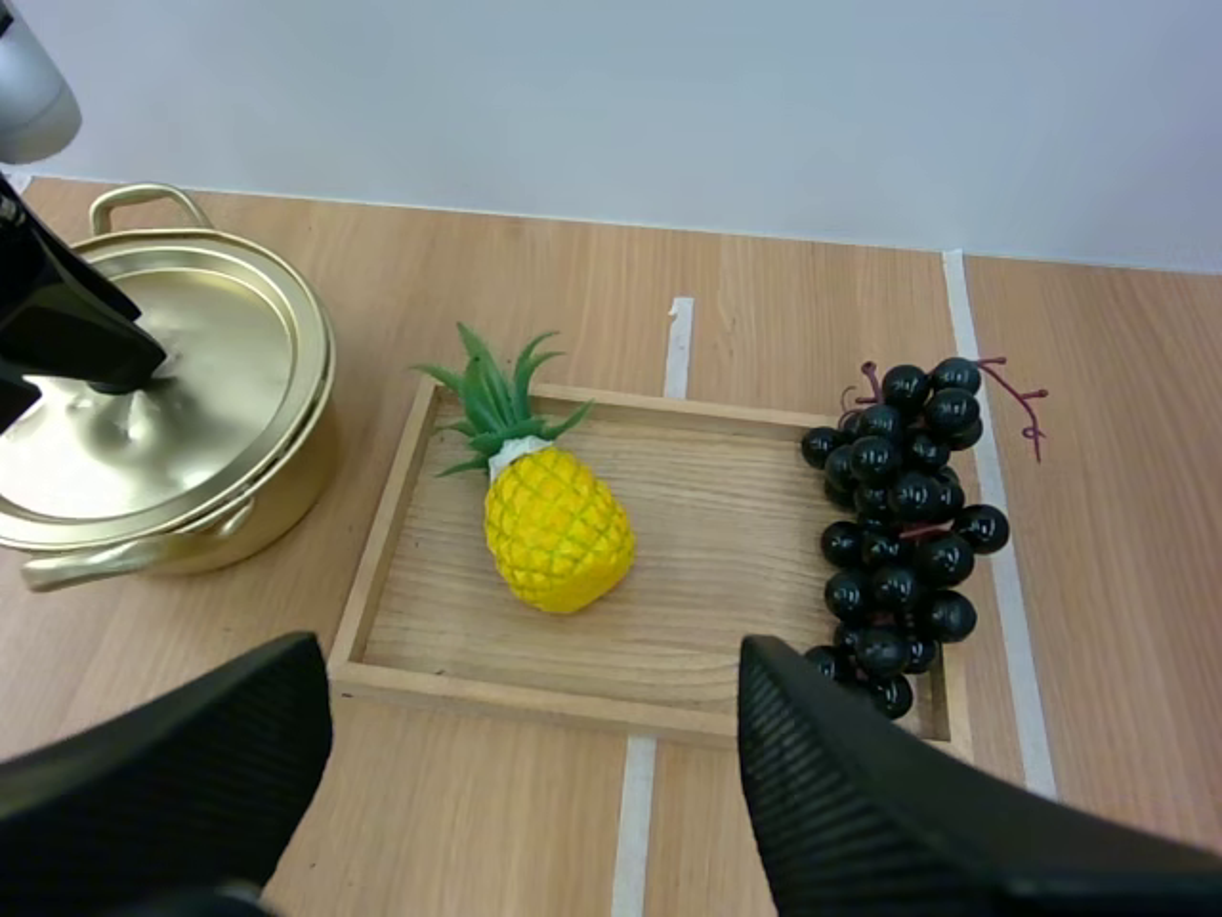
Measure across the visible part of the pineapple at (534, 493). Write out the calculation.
Actual size ~ 12.2 cm
Opposite edges: (488, 349), (572, 610)
Size in the image = sqrt((572 - 488)**2 + (610 - 349)**2) = 274 px
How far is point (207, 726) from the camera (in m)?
0.083
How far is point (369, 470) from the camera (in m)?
0.380
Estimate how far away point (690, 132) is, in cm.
41.3
